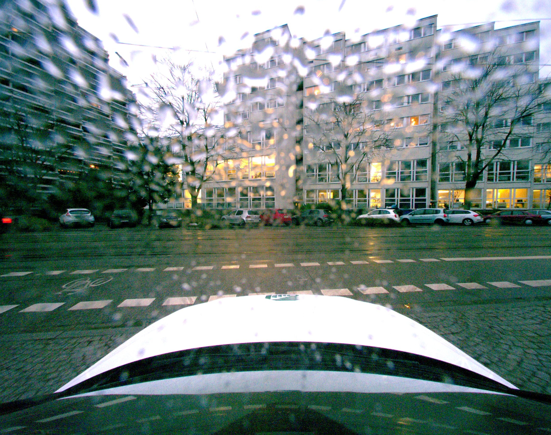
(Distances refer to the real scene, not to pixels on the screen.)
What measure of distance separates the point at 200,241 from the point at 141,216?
729 inches

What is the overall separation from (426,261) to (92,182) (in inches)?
1991

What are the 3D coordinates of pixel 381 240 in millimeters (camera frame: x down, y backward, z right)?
(1078, -9349, 4610)

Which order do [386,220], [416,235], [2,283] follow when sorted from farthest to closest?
[386,220] → [416,235] → [2,283]

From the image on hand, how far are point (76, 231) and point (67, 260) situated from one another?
36.2ft

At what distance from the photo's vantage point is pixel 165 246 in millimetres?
8083

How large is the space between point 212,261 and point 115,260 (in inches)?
108

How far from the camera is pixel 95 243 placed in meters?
8.78

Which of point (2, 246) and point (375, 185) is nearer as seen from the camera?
point (2, 246)

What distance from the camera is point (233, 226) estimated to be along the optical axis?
54.2ft

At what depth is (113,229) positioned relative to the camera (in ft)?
50.5

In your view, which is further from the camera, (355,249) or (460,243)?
(460,243)

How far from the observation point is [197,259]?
20.2 feet

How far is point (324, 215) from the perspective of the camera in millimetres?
17145

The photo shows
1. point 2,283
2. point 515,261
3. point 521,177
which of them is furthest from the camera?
point 521,177

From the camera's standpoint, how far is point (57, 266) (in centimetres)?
555

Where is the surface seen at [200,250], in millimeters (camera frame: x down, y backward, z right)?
(1193, -7223, -2774)

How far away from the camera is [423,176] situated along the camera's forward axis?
27344mm

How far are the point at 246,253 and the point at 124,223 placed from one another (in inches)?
549

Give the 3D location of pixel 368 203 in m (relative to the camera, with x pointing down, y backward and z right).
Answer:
(-1.85, -29.66, 12.77)

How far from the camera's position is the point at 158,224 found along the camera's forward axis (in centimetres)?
1535

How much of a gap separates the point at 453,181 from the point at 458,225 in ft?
53.6

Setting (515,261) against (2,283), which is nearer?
(2,283)
